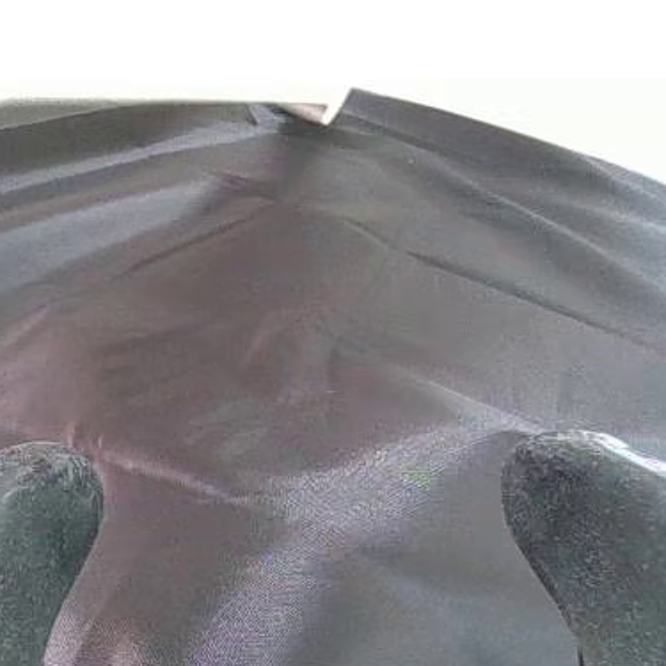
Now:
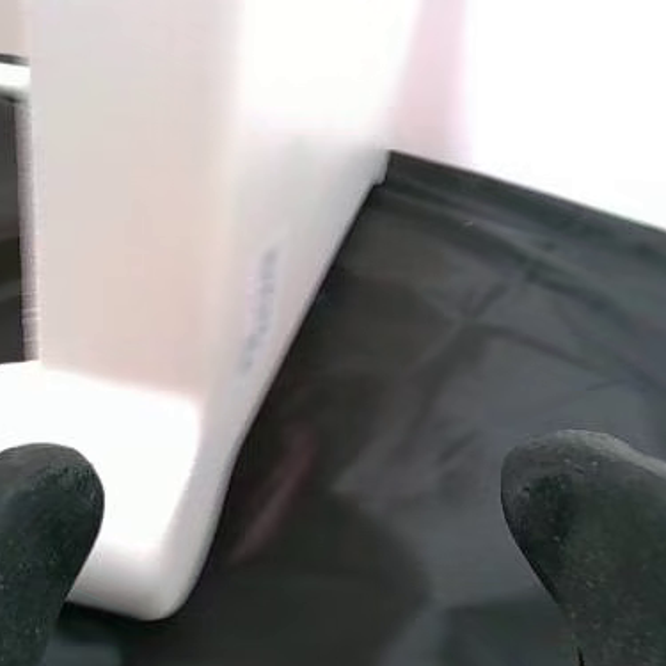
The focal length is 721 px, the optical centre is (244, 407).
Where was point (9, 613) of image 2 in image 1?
on the gripper
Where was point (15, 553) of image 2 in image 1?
on the gripper
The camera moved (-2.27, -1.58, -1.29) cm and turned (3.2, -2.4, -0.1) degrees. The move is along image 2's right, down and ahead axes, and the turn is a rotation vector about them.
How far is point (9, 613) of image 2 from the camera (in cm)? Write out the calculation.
Match in image 1: it moves with the camera, so can't triangulate
Estimated depth ≈ 7.4 cm
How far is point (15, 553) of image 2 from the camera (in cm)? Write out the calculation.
Match in image 1: it moves with the camera, so can't triangulate
Estimated depth ≈ 7.5 cm
